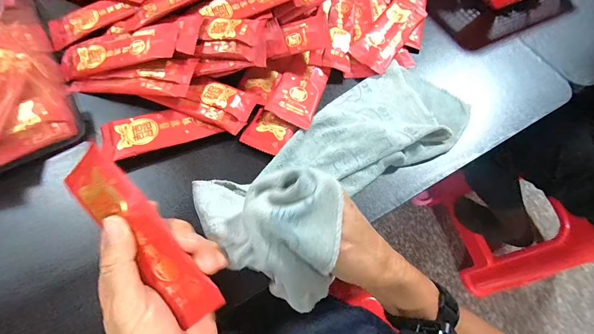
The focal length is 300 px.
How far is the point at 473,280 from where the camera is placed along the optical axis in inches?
36.98

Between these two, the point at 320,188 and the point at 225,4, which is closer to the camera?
the point at 320,188

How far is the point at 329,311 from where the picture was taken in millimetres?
397

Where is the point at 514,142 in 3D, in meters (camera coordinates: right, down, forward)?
(0.476, -0.054, 0.655)

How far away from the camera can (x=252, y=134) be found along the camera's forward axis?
301 millimetres

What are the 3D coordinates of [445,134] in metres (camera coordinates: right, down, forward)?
(0.156, -0.034, 0.314)

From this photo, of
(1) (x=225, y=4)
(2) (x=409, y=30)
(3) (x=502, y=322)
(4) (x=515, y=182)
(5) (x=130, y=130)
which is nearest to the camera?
(5) (x=130, y=130)

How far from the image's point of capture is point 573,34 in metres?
0.404

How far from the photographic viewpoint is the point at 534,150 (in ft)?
2.071

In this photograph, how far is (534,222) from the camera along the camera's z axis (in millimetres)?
1108

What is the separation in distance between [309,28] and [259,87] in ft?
0.279

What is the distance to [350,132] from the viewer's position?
308 mm

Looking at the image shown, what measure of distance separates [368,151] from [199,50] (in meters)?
0.202

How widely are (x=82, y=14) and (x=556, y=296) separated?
1.401 m

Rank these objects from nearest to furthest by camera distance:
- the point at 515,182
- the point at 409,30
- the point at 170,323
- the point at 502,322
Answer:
the point at 170,323 < the point at 409,30 < the point at 515,182 < the point at 502,322

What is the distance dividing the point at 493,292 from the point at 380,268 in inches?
36.34

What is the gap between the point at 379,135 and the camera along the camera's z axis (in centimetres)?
30.2

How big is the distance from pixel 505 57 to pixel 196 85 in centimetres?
38.8

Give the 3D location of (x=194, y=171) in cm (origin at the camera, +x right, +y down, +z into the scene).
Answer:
(-10.0, 0.4, 29.3)

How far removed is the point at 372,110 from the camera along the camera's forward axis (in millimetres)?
334

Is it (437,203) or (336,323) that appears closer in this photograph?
(336,323)

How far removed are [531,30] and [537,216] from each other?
95.5cm

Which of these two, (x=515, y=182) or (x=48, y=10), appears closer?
(x=48, y=10)
